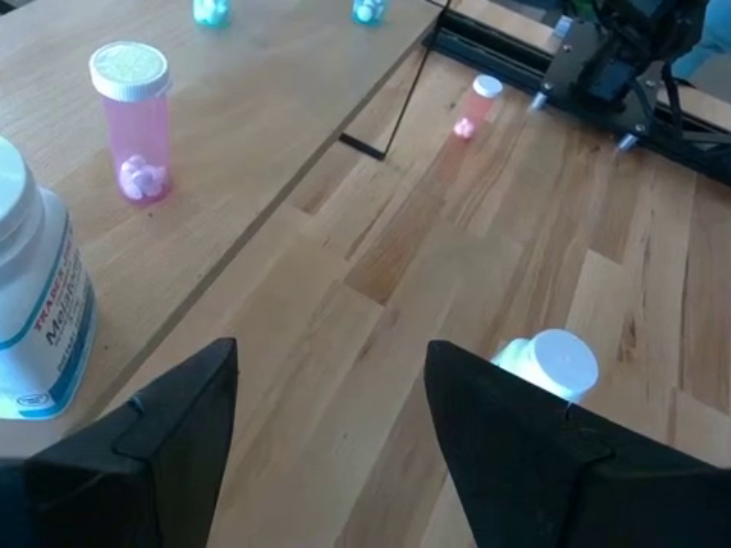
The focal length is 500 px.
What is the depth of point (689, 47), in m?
0.483
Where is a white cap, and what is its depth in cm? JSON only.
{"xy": [128, 63], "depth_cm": 17.2}
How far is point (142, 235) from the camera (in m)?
0.205
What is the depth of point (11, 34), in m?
0.266
